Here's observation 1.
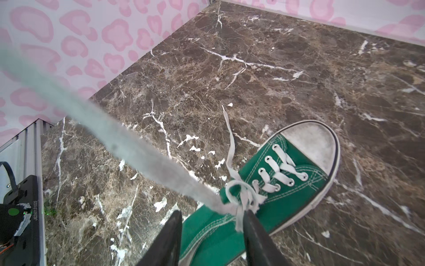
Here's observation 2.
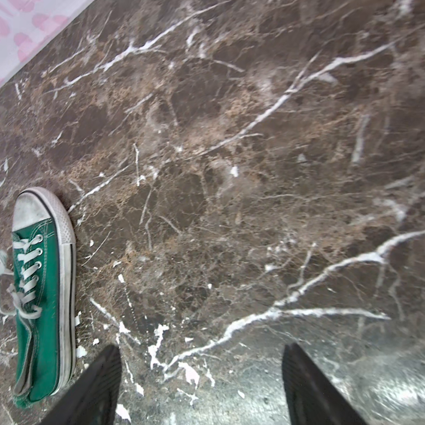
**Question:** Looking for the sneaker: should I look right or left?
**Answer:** left

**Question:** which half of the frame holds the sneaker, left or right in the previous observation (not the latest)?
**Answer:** right

